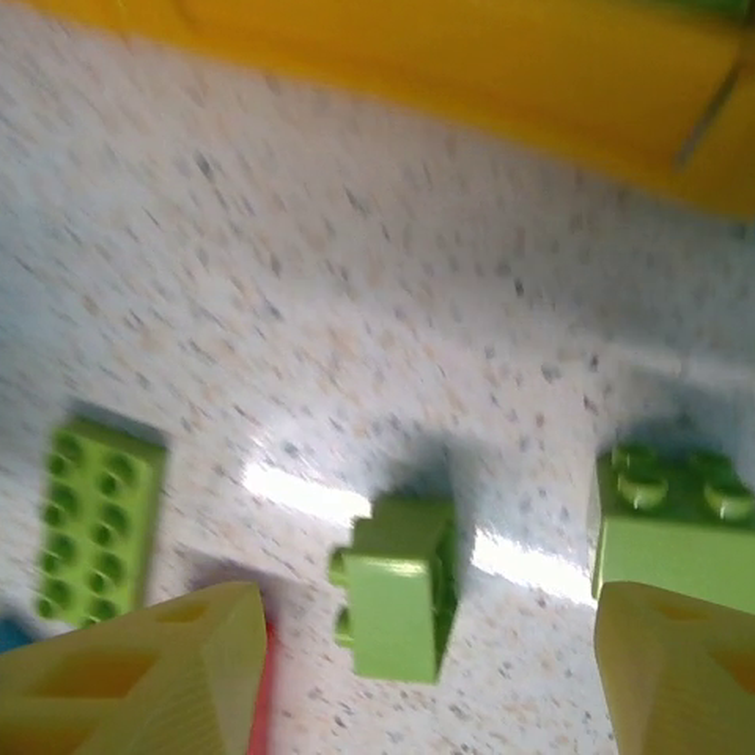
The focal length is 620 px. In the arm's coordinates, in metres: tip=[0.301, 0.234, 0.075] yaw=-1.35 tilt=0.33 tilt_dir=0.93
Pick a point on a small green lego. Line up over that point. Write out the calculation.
Small green lego: pixel (397, 592)
Where the gripper would land: (482, 469)
Gap right in the picture ≈ -0.014 m
Gap up in the picture ≈ -0.017 m
Picture right, in the arm's axes = (cos(yaw), sin(yaw)) = (cos(-1.35), sin(-1.35)) = (0.219, -0.976)
Picture up, in the arm's axes = (-sin(yaw), cos(yaw)) = (0.976, 0.219)
Move = gap right * picture right + gap up * picture up = -0.014 * (0.219, -0.976) + (-0.017) * (0.976, 0.219) = (-0.020, 0.010) m
Target = tip + move = (0.301, 0.234) + (-0.020, 0.010) = (0.281, 0.244) m
Distance to move = sqrt((-0.020)^2 + 0.010^2) = 0.022 m
Already lined up (within 0.02 m)? 0.022 >= 0.02, so no
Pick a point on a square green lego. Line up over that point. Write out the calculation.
Square green lego: pixel (681, 529)
Where the gripper would land: (482, 469)
Gap right in the picture ≈ 0.041 m
Gap up in the picture ≈ 0.002 m
Picture right, in the arm's axes = (cos(yaw), sin(yaw)) = (cos(-1.35), sin(-1.35)) = (0.219, -0.976)
Picture up, in the arm's axes = (-sin(yaw), cos(yaw)) = (0.976, 0.219)
Move = gap right * picture right + gap up * picture up = 0.041 * (0.219, -0.976) + 0.002 * (0.976, 0.219) = (0.011, -0.040) m
Target = tip + move = (0.301, 0.234) + (0.011, -0.040) = (0.312, 0.194) m
Distance to move = sqrt(0.011^2 + (-0.040)^2) = 0.041 m
Already lined up (within 0.02 m)? 0.041 >= 0.02, so no
